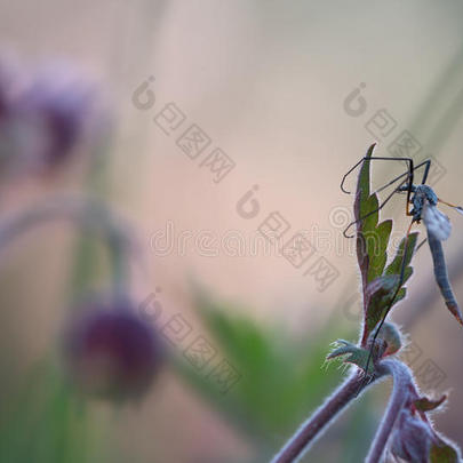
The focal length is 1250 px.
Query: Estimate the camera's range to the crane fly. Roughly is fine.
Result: 12 centimeters
